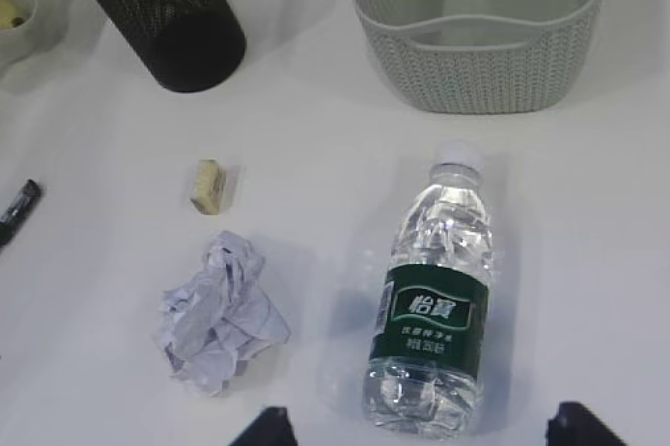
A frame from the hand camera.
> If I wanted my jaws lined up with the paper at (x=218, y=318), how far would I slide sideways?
10.9 centimeters left
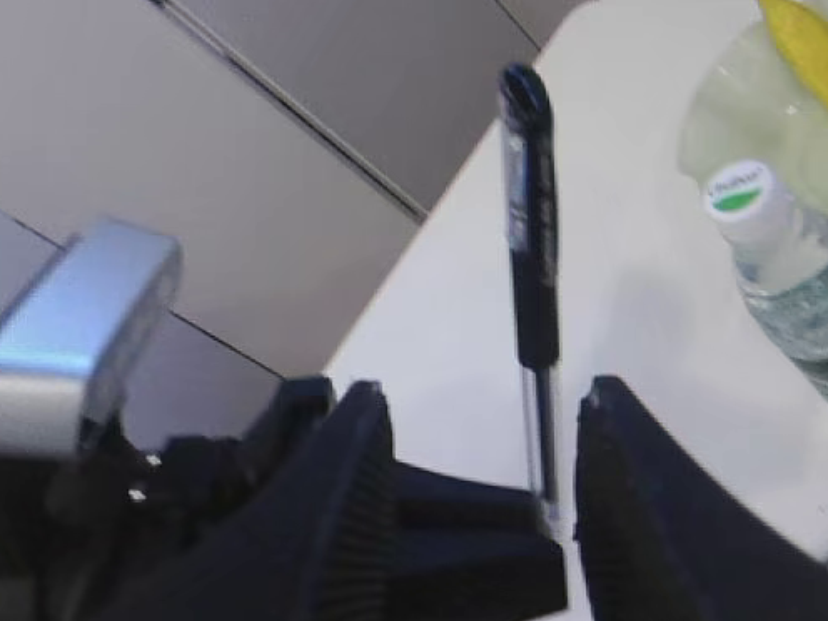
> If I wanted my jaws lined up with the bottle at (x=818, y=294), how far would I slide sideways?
15.5 centimeters right
